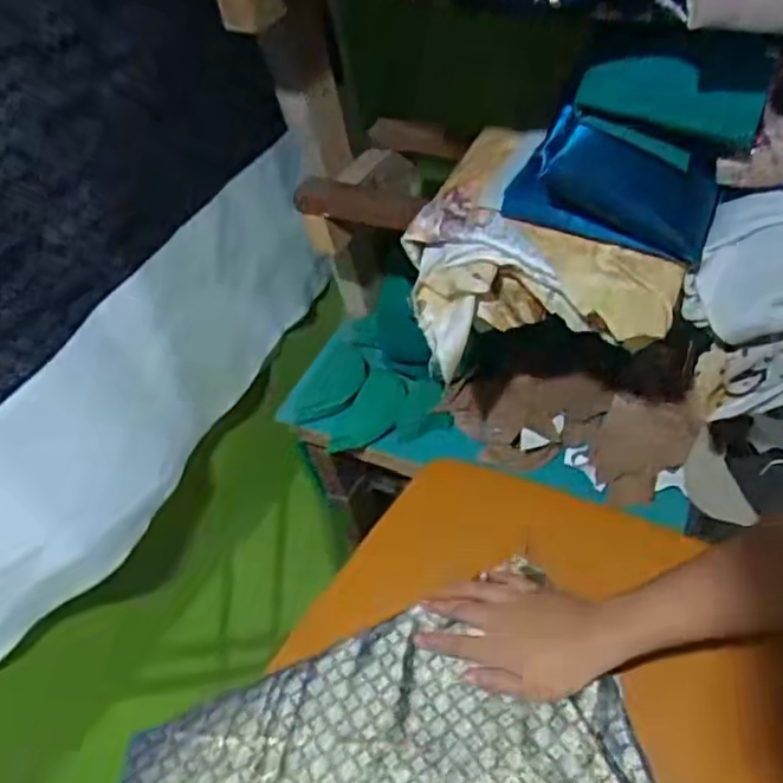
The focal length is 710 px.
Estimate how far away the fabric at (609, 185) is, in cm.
56.7
